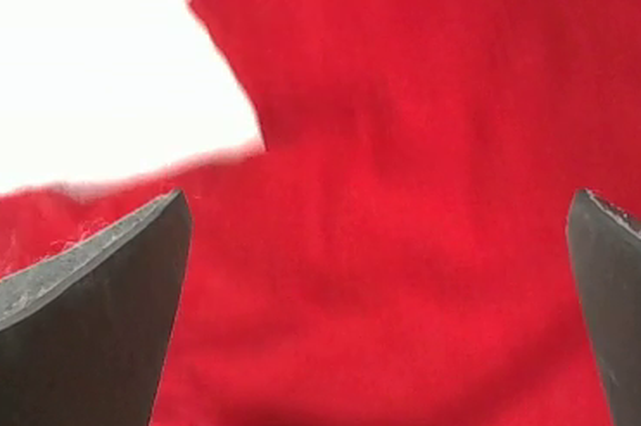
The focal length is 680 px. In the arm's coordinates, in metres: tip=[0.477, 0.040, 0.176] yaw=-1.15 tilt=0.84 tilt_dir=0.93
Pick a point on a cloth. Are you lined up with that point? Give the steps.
Cloth: pixel (455, 57)
Spot straight below the gripper: (560, 113)
Error right in the picture ≈ -0.048 m
Error up in the picture ≈ 0.022 m
Picture right, in the arm's axes = (cos(yaw), sin(yaw)) = (cos(-1.15), sin(-1.15)) = (0.408, -0.913)
Picture up, in the arm's axes = (-sin(yaw), cos(yaw)) = (0.913, 0.408)
Move = error right × picture right + error up × picture up = -0.048 × (0.408, -0.913) + 0.022 × (0.913, 0.408) = (0.001, 0.053) m
Target = tip + move = (0.477, 0.040) + (0.001, 0.053) = (0.478, 0.093) m
Length of the move = √(0.001² + 0.053²) = 0.053 m
Lined up (within 0.02 m)? 0.053 ≥ 0.02, so no
